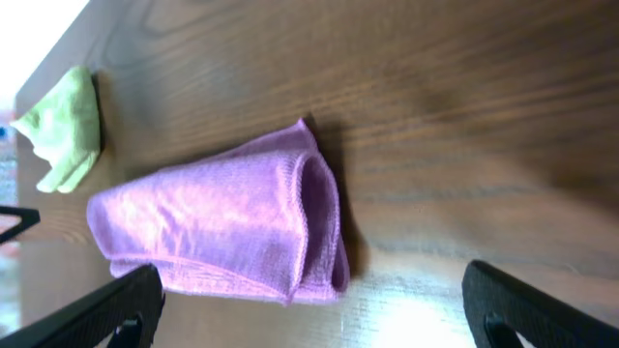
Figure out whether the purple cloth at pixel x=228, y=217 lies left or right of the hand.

left

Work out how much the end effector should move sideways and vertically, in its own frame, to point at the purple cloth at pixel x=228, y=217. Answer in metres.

left by 0.054, down by 0.046

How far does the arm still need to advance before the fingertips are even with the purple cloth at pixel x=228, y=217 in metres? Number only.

0.110

